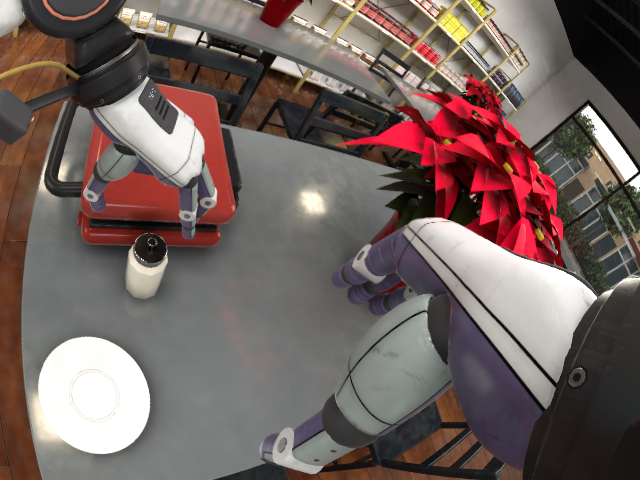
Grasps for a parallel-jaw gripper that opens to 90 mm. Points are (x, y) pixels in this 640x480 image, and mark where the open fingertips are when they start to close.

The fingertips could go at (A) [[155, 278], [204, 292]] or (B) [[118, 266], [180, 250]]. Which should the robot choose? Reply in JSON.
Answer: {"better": "B", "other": "misses"}

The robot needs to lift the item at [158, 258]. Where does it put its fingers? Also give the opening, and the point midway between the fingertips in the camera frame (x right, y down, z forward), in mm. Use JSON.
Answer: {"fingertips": [[124, 249], [171, 263]], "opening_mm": 64, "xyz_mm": [-214, 21, 353]}

